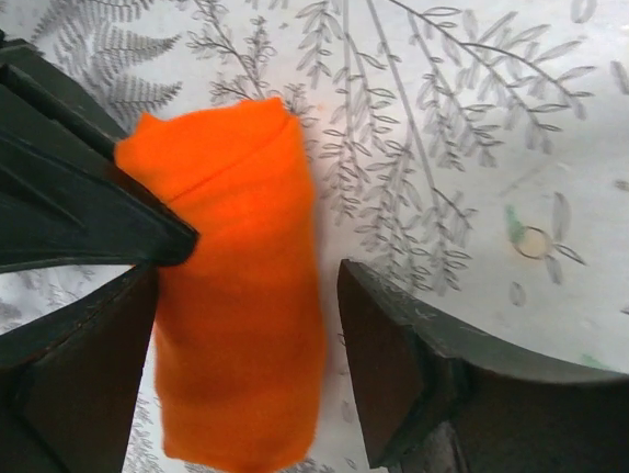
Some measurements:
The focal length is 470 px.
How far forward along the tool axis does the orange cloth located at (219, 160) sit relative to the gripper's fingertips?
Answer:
1.7 cm
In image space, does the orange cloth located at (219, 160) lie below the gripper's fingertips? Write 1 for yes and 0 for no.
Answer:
0
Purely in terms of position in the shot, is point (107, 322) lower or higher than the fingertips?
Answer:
lower
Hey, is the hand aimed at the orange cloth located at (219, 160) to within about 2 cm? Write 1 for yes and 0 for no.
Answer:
0
